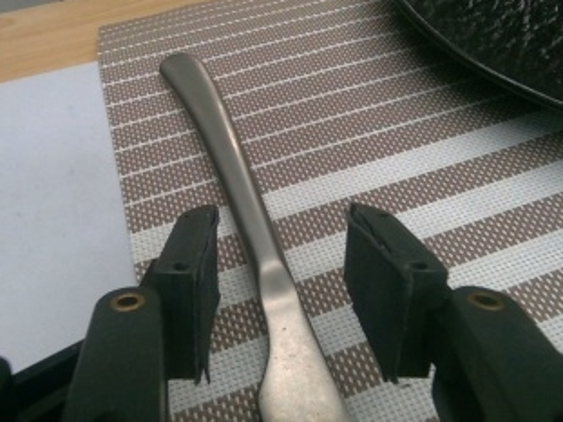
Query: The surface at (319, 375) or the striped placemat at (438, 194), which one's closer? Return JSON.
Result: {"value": "surface at (319, 375)"}
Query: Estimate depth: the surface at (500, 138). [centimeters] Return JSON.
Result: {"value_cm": 15.3}
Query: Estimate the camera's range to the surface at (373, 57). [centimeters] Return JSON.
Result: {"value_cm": 17.5}
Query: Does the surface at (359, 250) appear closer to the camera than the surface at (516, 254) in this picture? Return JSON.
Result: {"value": true}
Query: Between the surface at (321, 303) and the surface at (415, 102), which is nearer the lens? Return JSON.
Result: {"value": "surface at (321, 303)"}
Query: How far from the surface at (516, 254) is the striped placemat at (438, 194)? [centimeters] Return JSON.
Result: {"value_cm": 2.9}
